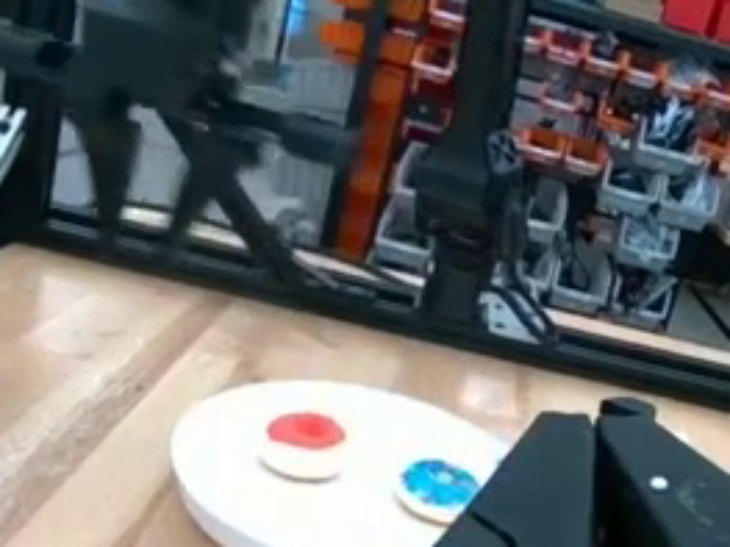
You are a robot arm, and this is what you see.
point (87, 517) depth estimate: 43.5 centimetres
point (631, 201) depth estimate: 208.8 centimetres
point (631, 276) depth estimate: 220.6 centimetres
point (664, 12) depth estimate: 213.5 centimetres
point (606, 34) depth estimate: 215.6 centimetres
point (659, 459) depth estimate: 8.4 centimetres
